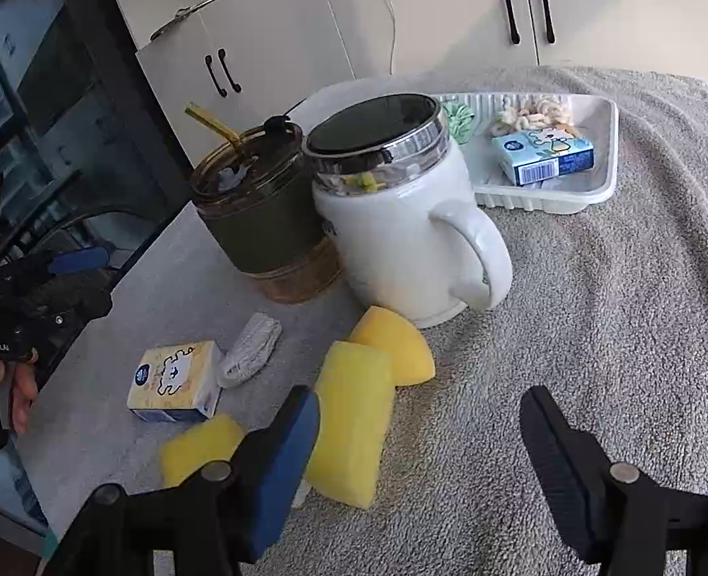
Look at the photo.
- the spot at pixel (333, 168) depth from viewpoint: 7.2 inches
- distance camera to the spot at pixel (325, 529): 7.0 inches
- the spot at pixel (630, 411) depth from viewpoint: 6.2 inches
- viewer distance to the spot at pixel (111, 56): 38.3 inches
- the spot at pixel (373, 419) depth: 6.7 inches
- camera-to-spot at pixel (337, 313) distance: 10.9 inches
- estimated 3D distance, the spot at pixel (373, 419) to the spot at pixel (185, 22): 44.0 inches
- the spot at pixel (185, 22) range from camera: 32.9 inches
